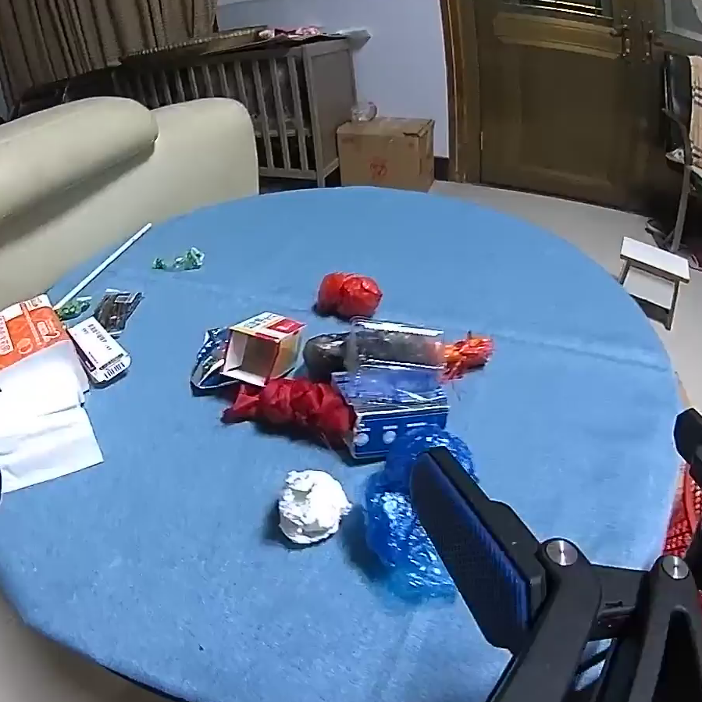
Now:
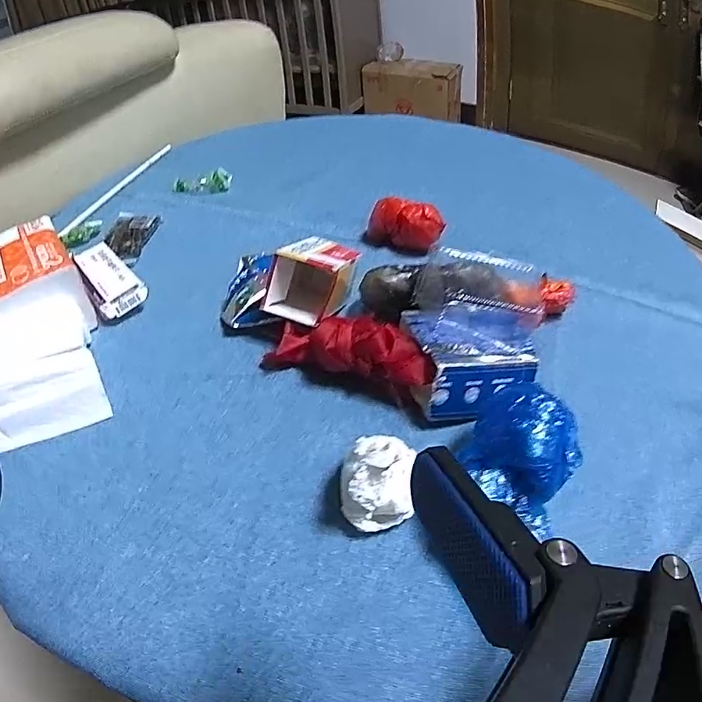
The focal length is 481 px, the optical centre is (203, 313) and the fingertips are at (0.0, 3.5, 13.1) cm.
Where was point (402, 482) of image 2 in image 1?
[327, 503]
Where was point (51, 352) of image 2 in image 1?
[52, 410]
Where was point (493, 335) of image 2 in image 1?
[410, 388]
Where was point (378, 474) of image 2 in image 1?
[303, 496]
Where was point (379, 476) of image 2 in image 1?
[304, 499]
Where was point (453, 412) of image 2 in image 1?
[373, 451]
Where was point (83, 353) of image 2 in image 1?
[77, 410]
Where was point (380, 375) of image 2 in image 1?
[313, 423]
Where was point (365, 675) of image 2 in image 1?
[298, 652]
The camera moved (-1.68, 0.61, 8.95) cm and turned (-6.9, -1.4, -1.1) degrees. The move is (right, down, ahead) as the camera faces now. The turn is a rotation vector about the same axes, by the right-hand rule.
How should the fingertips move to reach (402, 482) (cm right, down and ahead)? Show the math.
Match in image 1: (327, 503)
Lens distortion: too large to triangulate
Estimated depth ≈ 22.3 cm
Right of the camera ≈ 10.3 cm
Down from the camera ≈ 8.8 cm
Offset = (right, down, depth) - fingertips = (10.3, 8.8, 22.3) - (0.0, 3.5, 13.1) = (10.3, 5.3, 9.2) cm
Between the fingers? no
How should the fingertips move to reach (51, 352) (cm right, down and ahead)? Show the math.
Match in image 1: (52, 410)
Lens distortion: too large to triangulate
Estimated depth ≈ 36.1 cm
Right of the camera ≈ -11.8 cm
Down from the camera ≈ 3.1 cm
Offset = (right, down, depth) - fingertips = (-11.8, 3.1, 36.1) - (0.0, 3.5, 13.1) = (-11.8, -0.4, 23.0) cm
Between the fingers? no
